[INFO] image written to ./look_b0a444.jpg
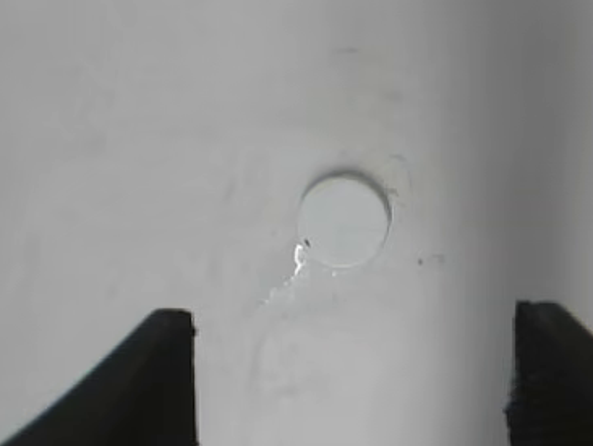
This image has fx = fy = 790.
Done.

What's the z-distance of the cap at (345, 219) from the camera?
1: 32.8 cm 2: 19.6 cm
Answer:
1: 32.8 cm
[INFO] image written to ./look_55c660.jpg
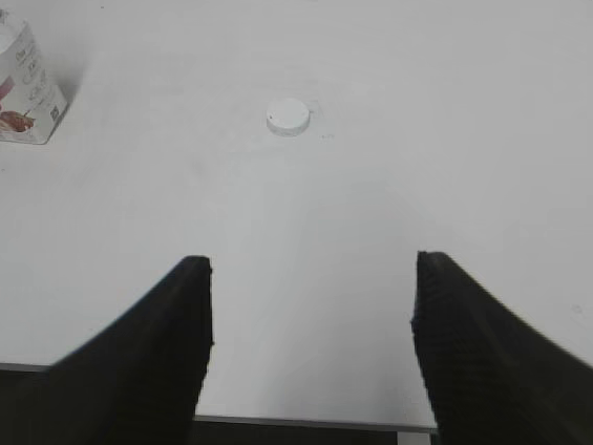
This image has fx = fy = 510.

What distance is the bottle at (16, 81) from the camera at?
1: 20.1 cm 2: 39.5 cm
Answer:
2: 39.5 cm
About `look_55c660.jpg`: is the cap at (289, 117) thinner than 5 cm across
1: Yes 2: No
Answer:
1: Yes
